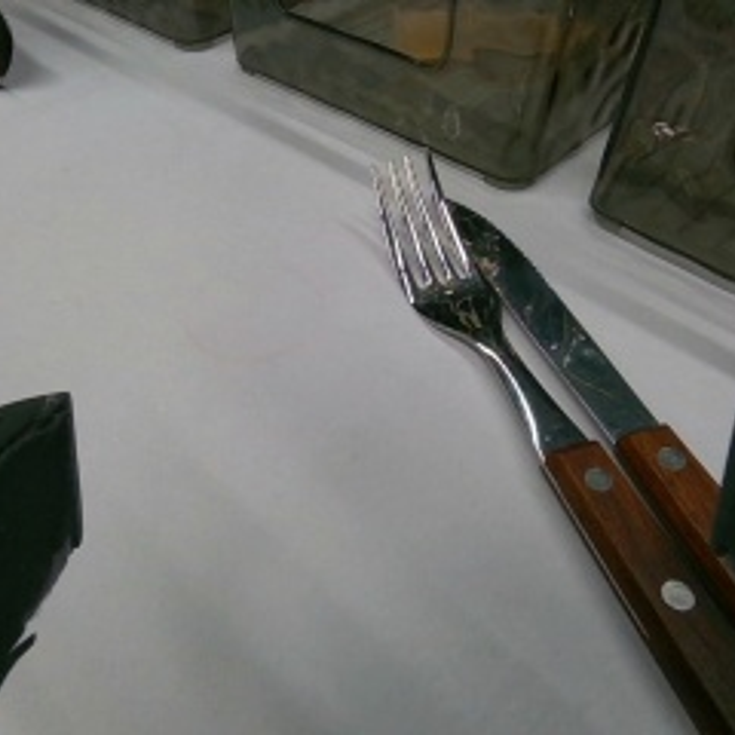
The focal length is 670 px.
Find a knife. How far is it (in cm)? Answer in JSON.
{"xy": [678, 482], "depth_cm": 13.9}
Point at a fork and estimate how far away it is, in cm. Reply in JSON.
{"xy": [730, 696], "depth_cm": 11.1}
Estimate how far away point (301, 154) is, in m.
0.243
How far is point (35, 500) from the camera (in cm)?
7.2
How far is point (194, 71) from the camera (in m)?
0.291
